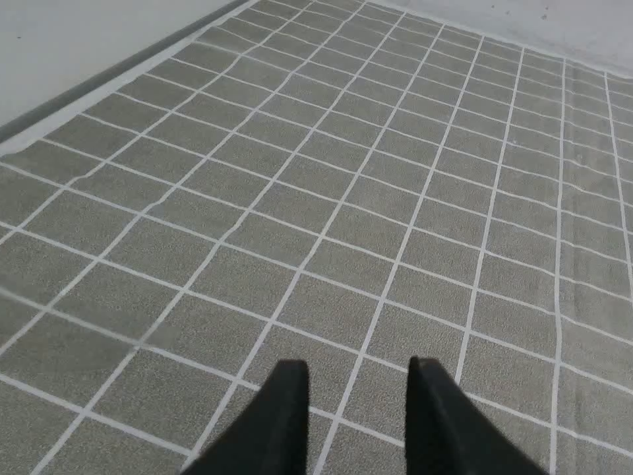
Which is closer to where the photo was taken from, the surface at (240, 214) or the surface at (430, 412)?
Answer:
the surface at (430, 412)
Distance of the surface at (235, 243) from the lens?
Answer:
322 mm
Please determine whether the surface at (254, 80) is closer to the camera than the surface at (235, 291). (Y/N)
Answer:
N
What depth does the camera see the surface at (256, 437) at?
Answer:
85 mm
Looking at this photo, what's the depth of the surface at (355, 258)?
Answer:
332 mm
